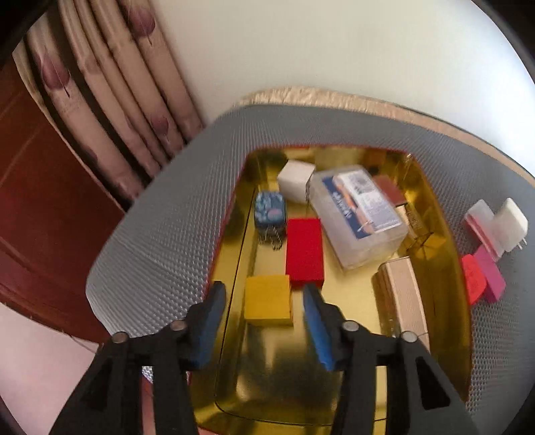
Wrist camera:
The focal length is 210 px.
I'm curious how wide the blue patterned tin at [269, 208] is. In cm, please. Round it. 3
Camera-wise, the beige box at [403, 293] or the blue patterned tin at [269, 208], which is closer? beige box
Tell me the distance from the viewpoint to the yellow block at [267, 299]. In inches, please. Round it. 5
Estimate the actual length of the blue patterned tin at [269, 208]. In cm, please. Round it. 5
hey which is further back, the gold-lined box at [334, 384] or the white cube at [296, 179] white cube
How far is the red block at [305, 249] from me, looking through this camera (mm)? 156
